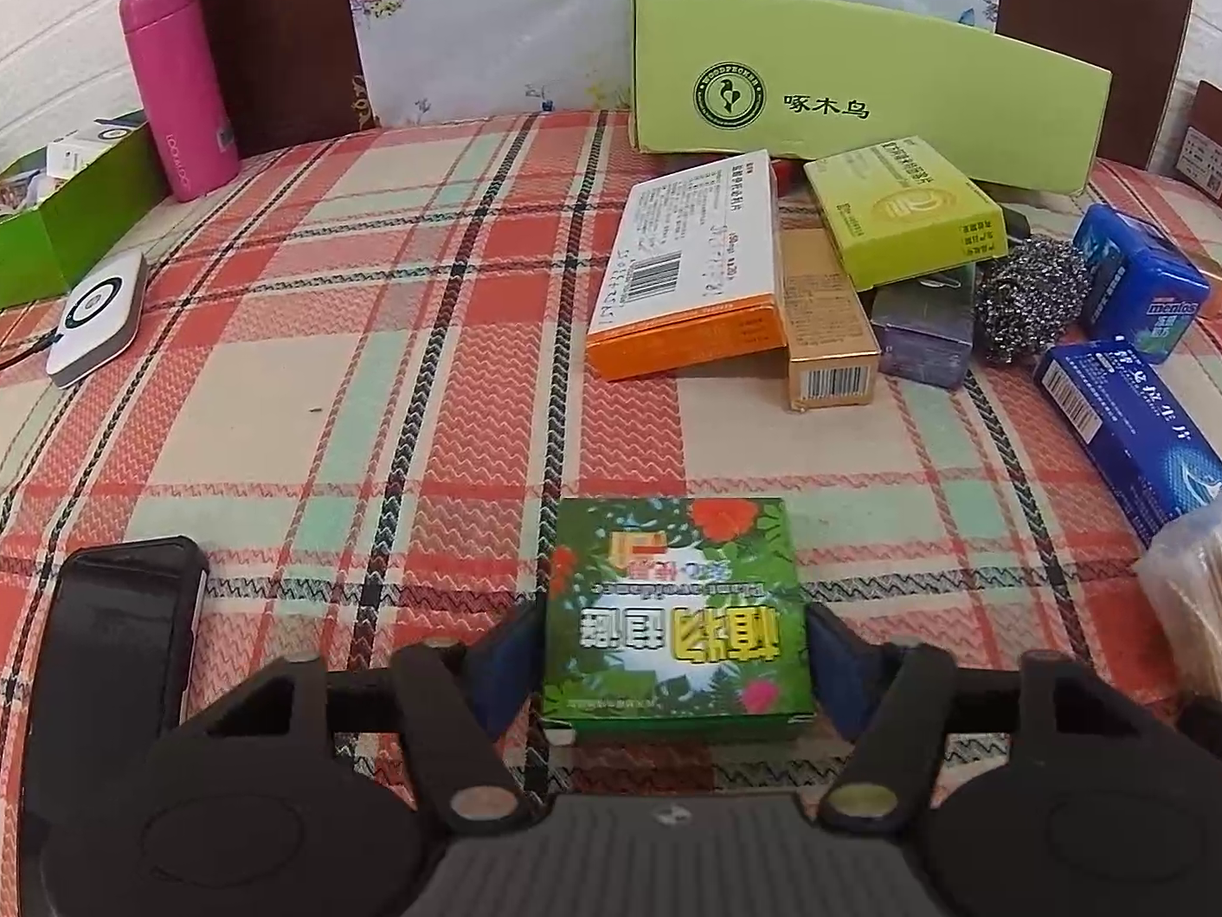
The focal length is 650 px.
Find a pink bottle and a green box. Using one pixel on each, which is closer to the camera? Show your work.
Pink bottle: pixel (183, 89), depth ≈ 30.5 cm
Green box: pixel (673, 605), depth ≈ 14.0 cm
Depths: 14.0 < 30.5
Closer: green box
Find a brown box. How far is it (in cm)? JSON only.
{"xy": [832, 347], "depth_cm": 20.4}
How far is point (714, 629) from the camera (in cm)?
13.6
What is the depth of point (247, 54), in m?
0.343
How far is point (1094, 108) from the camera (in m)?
0.275
